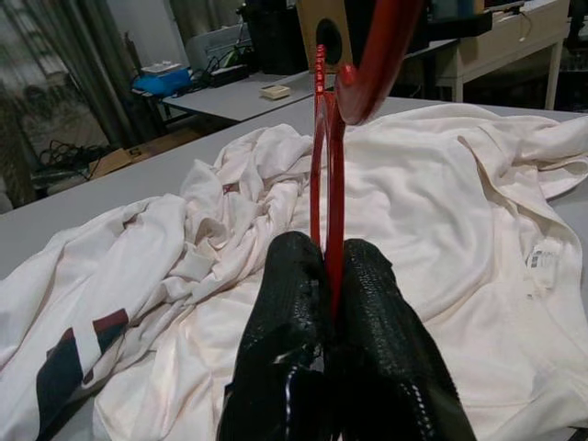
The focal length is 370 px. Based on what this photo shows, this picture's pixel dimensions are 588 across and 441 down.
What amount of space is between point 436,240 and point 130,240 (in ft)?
0.845

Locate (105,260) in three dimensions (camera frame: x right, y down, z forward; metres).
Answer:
(-0.158, 0.034, 0.313)

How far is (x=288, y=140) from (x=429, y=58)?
767mm

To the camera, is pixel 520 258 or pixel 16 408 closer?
pixel 16 408

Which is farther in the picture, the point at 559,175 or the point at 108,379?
the point at 559,175

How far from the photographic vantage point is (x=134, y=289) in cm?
27.5

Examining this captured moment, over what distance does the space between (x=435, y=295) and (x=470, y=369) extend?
5.5 centimetres

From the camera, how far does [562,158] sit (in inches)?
12.73

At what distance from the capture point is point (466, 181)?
0.306 m

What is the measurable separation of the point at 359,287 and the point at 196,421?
165 millimetres

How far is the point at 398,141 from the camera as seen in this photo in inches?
14.53

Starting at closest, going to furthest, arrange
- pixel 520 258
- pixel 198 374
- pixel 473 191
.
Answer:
pixel 198 374 → pixel 520 258 → pixel 473 191

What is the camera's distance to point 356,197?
0.354 metres

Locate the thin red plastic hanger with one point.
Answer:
[336,175]

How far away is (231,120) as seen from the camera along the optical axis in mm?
830

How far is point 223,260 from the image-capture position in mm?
286

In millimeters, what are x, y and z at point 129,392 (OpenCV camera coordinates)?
(-98, 104, 224)

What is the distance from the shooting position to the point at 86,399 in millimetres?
237
